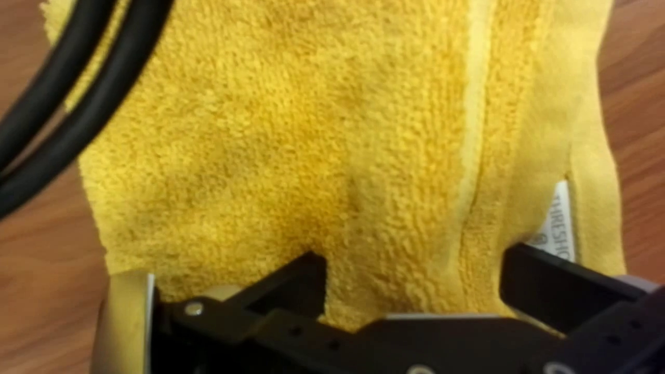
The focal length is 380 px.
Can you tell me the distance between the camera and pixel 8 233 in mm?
135

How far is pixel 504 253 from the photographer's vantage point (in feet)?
0.427

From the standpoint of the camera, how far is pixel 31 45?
127 millimetres

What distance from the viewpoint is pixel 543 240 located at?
13.3cm

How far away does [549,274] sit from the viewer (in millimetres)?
117

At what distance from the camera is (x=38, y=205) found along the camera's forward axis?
137 mm

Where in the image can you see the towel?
[259, 130]
